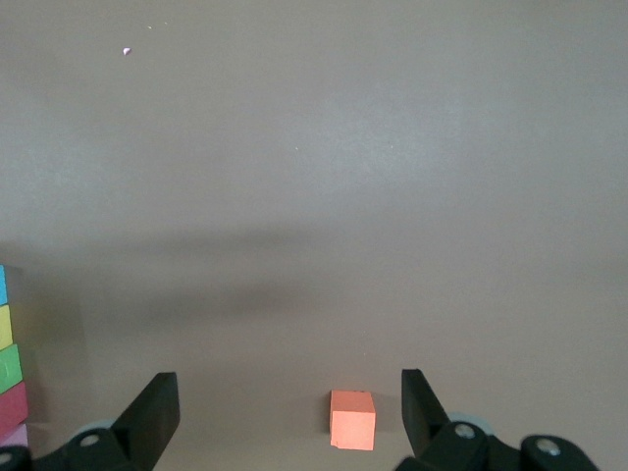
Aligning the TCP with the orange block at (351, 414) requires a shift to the right.
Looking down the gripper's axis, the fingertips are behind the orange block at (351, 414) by 35 cm.
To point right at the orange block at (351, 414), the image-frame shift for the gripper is down.
